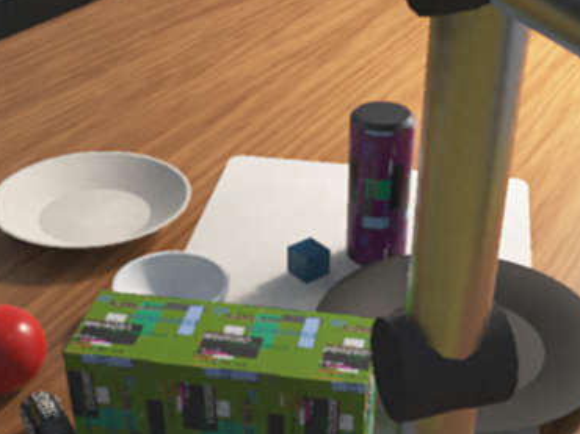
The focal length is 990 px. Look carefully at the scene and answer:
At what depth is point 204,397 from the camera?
0.584 metres

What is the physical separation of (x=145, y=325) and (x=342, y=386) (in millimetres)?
131

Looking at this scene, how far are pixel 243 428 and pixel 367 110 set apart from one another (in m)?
0.309

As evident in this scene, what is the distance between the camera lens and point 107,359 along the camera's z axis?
1.912 ft

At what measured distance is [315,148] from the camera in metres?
1.044

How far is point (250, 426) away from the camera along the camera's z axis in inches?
23.19

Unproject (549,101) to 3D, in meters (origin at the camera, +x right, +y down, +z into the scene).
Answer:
(0.302, -0.135, 1.153)

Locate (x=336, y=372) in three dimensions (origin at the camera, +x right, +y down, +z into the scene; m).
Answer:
(0.026, 0.089, 0.568)

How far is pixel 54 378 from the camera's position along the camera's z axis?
0.723 meters

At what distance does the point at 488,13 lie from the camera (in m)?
0.371

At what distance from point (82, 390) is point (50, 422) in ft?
0.194

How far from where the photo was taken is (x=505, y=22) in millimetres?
373

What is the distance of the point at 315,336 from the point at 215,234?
31.1 centimetres

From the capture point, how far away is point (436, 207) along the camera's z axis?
1.374 ft

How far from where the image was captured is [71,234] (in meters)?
0.888

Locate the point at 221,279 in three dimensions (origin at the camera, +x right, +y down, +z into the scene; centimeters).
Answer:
(-5.4, 5.0, 79.2)
